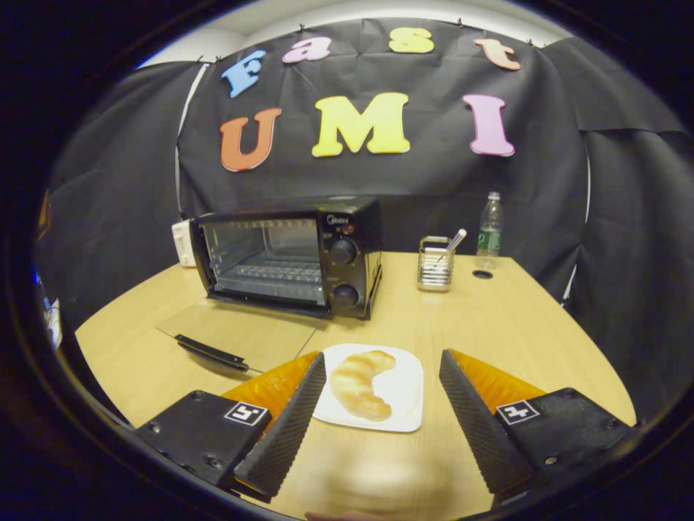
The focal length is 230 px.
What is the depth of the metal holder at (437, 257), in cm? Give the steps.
Real span ≈ 8.1 cm
Opposite edges: (417, 262), (453, 264)
Span in the image = √((453 − 417)² + (264 − 262)²) = 36 px
Depth = focal length × real span / span in the image = 230 × 8.1 / 36 = 51.8 cm
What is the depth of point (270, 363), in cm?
26.7
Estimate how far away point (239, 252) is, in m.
0.43
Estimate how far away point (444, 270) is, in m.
0.50
